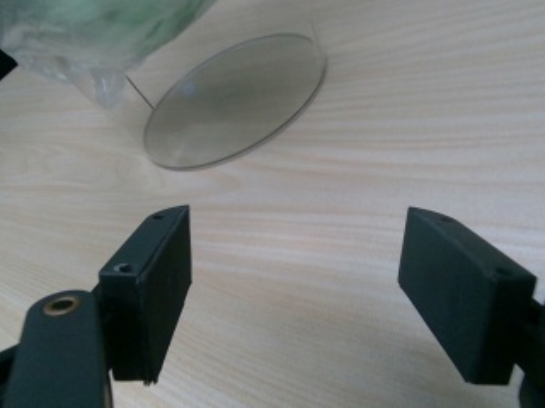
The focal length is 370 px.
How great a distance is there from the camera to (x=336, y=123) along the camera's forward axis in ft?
0.653

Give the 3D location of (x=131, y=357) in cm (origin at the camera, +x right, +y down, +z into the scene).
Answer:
(-2.7, 3.0, 7.1)

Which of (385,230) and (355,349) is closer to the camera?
(355,349)

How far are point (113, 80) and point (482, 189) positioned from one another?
220 millimetres

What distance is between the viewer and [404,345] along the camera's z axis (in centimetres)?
11.8

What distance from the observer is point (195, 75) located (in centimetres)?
30.5

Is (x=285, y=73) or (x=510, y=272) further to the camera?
(x=285, y=73)

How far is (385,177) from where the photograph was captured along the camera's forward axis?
163 mm

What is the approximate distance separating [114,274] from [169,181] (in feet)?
0.542

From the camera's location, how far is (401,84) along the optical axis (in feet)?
0.648

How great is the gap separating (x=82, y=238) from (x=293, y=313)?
153mm

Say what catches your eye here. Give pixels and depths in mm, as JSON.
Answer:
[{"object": "bag", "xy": [87, 29], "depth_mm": 189}]

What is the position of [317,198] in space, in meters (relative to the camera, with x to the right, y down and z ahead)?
(0.021, -0.003, 0.171)

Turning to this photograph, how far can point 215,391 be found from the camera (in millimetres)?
132

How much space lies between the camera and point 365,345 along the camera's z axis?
4.83 inches

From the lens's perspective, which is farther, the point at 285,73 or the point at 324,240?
the point at 285,73

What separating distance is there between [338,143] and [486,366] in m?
0.133

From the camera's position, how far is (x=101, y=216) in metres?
0.231
